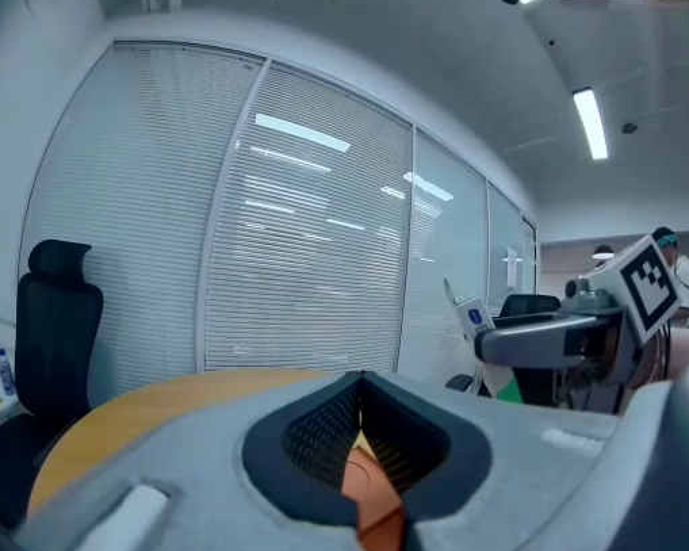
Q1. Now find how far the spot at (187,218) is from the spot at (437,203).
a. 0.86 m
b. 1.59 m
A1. b

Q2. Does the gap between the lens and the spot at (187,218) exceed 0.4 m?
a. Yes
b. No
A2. a

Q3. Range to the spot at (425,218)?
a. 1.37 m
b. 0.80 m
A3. a

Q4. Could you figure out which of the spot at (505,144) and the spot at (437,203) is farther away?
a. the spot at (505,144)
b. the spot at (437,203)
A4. a

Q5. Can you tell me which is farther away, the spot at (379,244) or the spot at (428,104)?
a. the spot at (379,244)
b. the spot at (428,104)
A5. b

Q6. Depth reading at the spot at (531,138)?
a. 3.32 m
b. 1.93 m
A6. b

